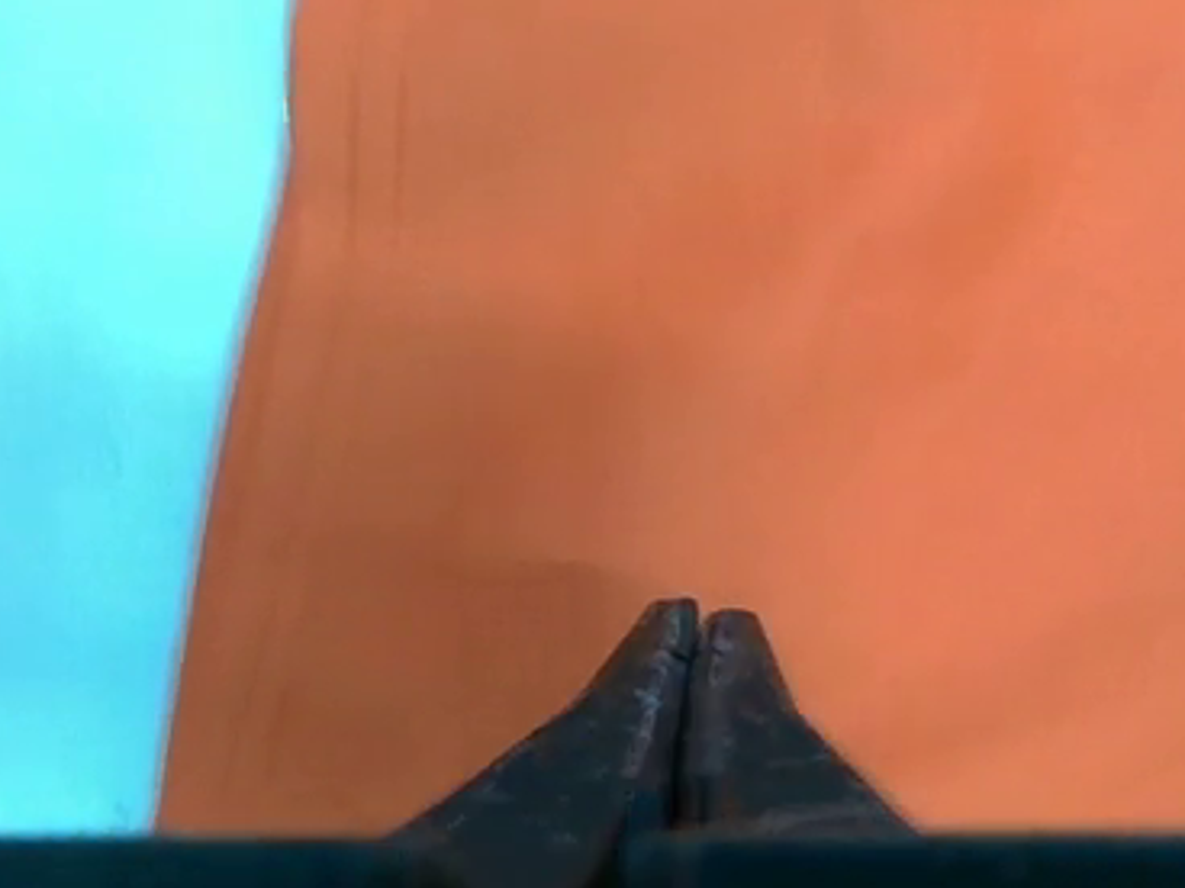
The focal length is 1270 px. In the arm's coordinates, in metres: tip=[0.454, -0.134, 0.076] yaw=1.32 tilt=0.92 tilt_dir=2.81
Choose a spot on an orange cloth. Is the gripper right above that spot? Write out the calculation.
Orange cloth: pixel (1112, 217)
Going straight down, the gripper lands at: (703, 636)
Offset right in the picture ≈ 0.069 m
Offset up in the picture ≈ 0.063 m
Picture right, in the arm's axes = (cos(yaw), sin(yaw)) = (cos(1.32), sin(1.32)) = (0.248, 0.969)
Picture up, in the arm's axes = (-sin(yaw), cos(yaw)) = (-0.969, 0.248)
Move = offset right × picture right + offset up × picture up = 0.069 × (0.248, 0.969) + 0.063 × (-0.969, 0.248) = (-0.044, 0.082) m
Target = tip + move = (0.454, -0.134) + (-0.044, 0.082) = (0.410, -0.052) m
Length of the move = √((-0.044)² + 0.082²) = 0.093 m
Lined up (within 0.02 m)? 0.093 ≥ 0.02, so no
